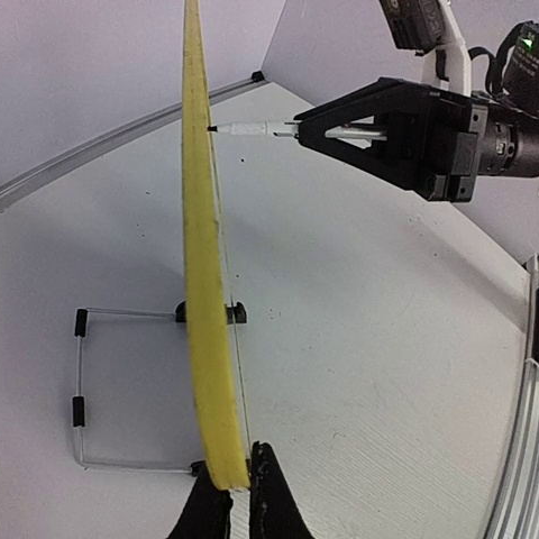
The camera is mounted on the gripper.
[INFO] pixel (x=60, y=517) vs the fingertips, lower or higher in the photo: Lower
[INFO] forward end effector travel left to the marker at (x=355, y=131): 171 millimetres
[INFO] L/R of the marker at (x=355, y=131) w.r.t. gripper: Right
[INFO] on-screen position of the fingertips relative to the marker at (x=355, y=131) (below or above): Below
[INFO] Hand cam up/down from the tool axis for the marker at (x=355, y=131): Up
